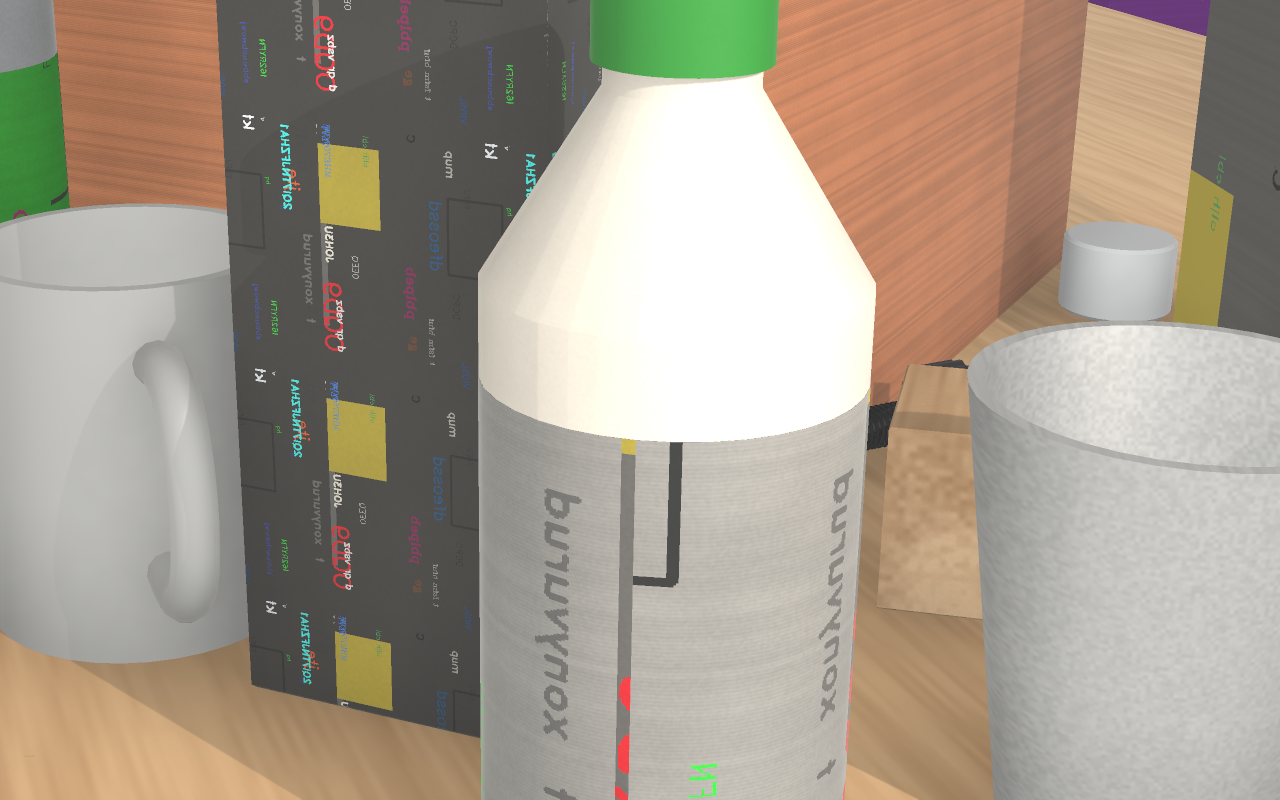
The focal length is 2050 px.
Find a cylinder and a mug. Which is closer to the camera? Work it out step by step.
Cylinder: pixel (1117, 271), depth: about 68.3 cm
Mug: pixel (107, 437), depth: about 43.2 cm
Compare the depths: 43.2 < 68.3
Closer to the camera: mug
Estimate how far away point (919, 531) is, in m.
0.474
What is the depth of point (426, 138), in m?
0.382
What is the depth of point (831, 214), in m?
0.333
